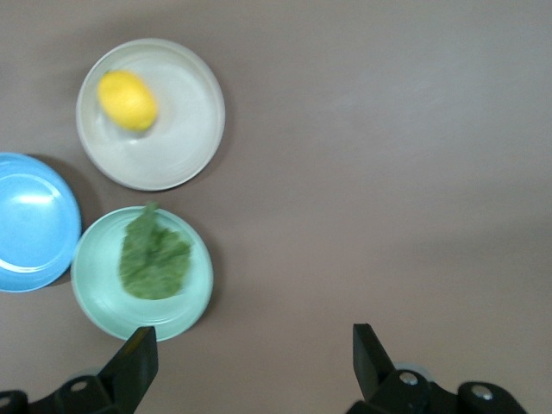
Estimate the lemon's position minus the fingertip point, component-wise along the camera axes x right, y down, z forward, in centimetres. (-17.3, -19.1, 23.9)
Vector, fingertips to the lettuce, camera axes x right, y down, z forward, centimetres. (-16.2, 1.0, 30.0)
